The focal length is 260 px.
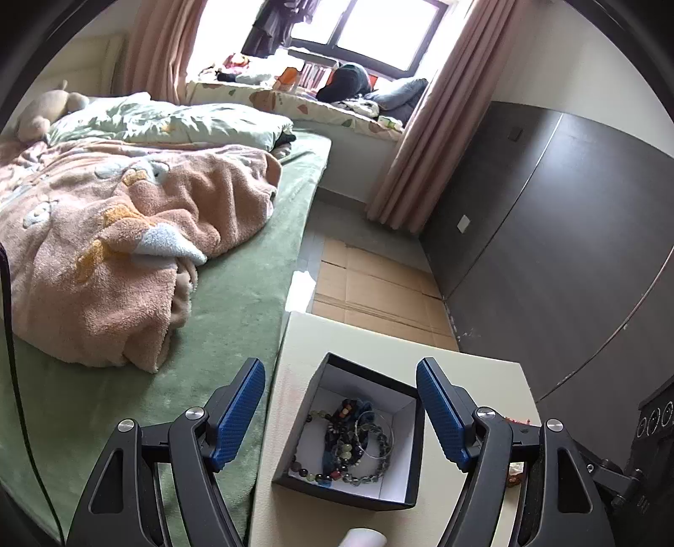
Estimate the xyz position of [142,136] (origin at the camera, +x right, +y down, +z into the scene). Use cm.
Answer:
(-57.0, -45.4, 48.4)

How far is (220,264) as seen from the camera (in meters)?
0.330

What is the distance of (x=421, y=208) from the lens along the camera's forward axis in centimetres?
157.8

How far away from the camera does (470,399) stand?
3.17 inches

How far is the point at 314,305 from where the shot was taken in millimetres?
983

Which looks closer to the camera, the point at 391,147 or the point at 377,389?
the point at 377,389

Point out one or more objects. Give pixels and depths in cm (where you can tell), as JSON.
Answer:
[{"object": "thin silver bangle", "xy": [376, 436]}, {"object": "black box", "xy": [415, 455], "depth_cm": 17.8}]

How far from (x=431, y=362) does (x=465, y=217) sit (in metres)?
1.419

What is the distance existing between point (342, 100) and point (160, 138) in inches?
55.54

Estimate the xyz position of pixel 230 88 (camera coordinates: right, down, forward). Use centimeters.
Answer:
(-68.8, -130.1, 115.5)

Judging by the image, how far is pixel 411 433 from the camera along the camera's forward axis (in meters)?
0.203

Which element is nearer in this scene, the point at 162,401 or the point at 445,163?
the point at 162,401

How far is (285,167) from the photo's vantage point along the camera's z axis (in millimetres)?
717

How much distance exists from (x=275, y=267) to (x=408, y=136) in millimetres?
1318

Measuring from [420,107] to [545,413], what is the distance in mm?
1541

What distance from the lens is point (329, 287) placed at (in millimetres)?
1091

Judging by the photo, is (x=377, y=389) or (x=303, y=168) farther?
(x=303, y=168)

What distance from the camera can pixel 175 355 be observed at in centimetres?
21.5
